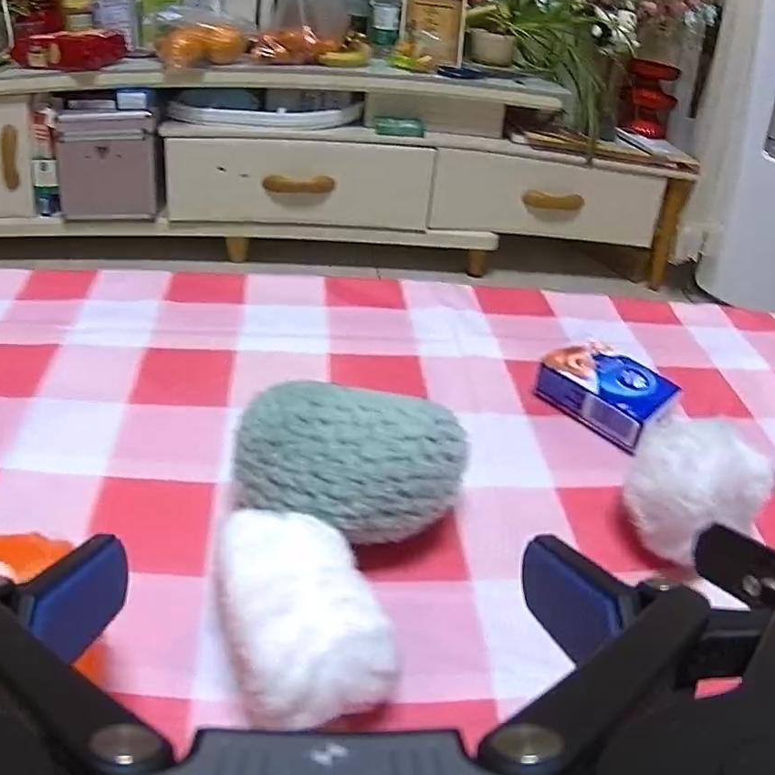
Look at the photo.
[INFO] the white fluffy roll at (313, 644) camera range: 185 mm
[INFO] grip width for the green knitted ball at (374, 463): 53 mm
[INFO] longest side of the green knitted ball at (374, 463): 87 mm
